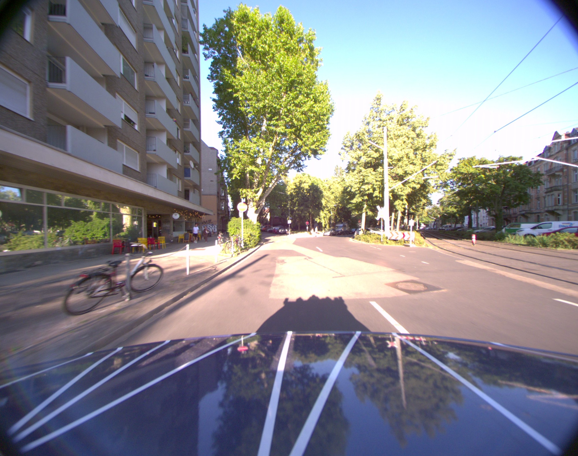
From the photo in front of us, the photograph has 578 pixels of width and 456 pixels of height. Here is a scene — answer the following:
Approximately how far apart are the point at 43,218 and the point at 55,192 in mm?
1237

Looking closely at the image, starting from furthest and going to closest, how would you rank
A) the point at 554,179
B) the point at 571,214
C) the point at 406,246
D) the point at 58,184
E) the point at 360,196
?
the point at 554,179
the point at 571,214
the point at 360,196
the point at 406,246
the point at 58,184

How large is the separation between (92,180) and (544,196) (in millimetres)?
70802

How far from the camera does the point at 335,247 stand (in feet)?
56.4

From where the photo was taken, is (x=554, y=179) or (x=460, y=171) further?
(x=554, y=179)

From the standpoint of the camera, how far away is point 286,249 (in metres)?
15.5

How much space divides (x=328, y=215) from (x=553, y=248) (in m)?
36.2

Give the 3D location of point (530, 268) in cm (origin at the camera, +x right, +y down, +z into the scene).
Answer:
(961, 153, 810)

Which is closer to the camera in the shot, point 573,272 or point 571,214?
point 573,272

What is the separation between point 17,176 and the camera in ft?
22.9

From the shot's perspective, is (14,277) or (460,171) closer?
(14,277)

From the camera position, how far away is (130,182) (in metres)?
10.8

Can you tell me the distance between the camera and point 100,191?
10373 mm

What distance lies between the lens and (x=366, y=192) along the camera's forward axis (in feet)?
76.4

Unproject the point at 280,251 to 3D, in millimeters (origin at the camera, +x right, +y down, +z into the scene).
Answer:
(-699, 1496, 14307)

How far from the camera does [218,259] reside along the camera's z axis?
1026 cm

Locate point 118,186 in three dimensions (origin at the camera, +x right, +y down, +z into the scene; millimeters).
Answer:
(-8330, -2156, 9868)

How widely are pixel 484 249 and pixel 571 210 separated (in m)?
44.5

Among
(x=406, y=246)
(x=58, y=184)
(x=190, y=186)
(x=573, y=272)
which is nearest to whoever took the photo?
(x=573, y=272)

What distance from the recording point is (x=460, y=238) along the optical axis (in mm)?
30526

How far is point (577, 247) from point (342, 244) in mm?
14419

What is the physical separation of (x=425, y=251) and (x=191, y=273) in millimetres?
13838

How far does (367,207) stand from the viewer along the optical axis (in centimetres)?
2343
